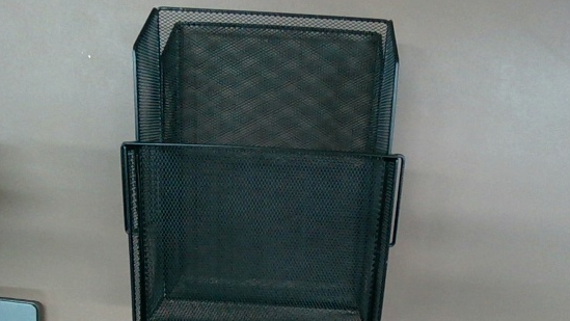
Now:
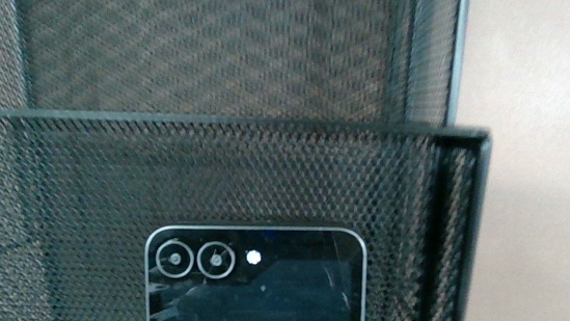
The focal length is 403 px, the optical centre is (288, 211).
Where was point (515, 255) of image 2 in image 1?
[438, 219]
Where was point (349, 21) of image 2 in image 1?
[349, 96]
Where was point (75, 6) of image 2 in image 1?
[209, 86]
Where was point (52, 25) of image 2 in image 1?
[195, 95]
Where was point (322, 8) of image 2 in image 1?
[336, 90]
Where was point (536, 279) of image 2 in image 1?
[450, 233]
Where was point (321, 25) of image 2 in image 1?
[335, 98]
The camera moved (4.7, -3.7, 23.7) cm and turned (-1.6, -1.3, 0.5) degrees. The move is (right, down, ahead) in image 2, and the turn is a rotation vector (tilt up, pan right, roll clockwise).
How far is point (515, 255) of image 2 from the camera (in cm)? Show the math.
Match in image 1: (438, 219)
Lens distortion: small
Without the rotation = (438, 219) rotated by (1.6, 1.3, -0.5) degrees = (448, 206)
Shift in x = 448 - 515 = -67 px
Pixels from centre = 448 - 288 = 160 px
Depth = (focal length * move right - pixels from centre * move ahead) / shift = (403 * 4.7 - 160 * 23.7) / (-67) = (1894.1 - 3792) / (-67) = -1897.9 / (-67) = 28.3 cm
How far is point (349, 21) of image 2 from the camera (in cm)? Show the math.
Match in image 1: (349, 96)
Lens distortion: small
Without the rotation = (349, 96) rotated by (1.6, 1.3, -0.5) degrees = (358, 83)
Shift in y = 83 - 21 = 62 px
Pixels from centre = 83 - 211 = -128 px
Depth = (focal length * move down - pixels from centre * move ahead) / shift = (403 * (-3.7) - (-128) * 23.7) / 62 = (-1491.1 - (-3033.6)) / 62 = 1542.5 / 62 = 24.9 cm
